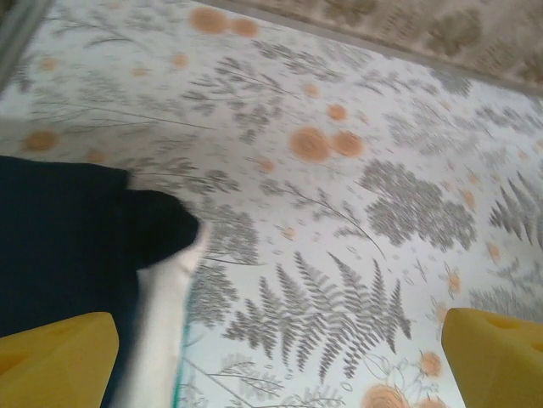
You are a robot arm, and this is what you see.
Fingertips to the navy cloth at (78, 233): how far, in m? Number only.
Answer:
0.162
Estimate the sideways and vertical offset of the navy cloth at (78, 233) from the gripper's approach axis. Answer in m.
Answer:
0.122 left, 0.031 down
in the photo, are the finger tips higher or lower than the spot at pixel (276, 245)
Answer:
lower
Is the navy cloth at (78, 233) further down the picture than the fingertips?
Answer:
no
